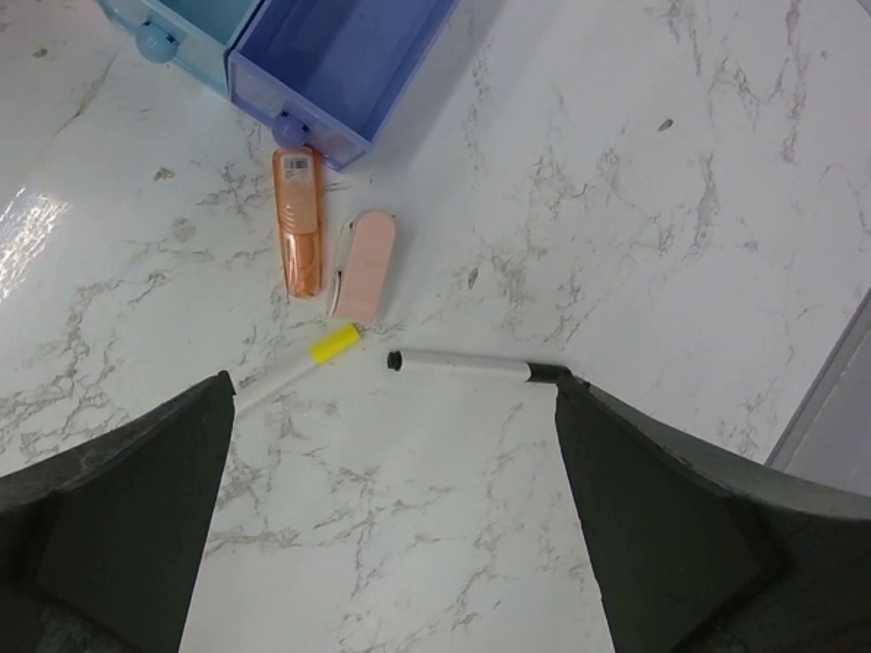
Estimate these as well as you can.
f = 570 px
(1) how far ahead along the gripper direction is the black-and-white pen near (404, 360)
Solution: 0.123 m
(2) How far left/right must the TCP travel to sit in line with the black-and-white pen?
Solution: right by 0.006 m
